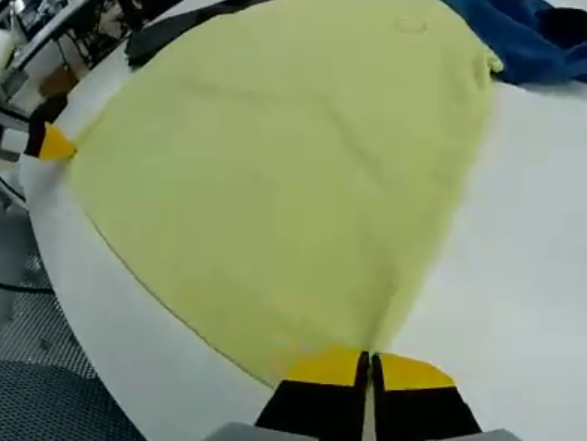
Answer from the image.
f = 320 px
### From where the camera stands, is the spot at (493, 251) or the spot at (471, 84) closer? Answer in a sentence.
The spot at (493, 251) is closer to the camera.

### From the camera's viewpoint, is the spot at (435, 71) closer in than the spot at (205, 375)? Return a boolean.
False

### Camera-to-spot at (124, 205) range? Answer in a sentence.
That's 20.2 cm.

